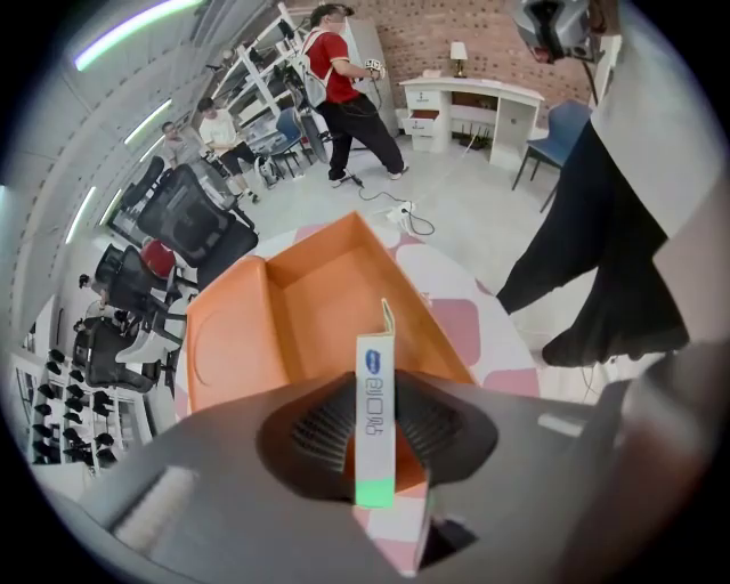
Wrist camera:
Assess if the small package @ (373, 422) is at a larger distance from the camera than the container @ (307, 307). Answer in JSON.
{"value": false}
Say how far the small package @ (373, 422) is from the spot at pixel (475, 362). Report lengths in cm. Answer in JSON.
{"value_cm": 11.0}
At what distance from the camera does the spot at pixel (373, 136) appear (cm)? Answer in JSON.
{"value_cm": 102.7}
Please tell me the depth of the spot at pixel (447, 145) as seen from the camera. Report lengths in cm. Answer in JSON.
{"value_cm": 147.5}
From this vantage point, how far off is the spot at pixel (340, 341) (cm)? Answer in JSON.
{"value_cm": 17.8}
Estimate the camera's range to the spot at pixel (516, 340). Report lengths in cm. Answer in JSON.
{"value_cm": 14.2}
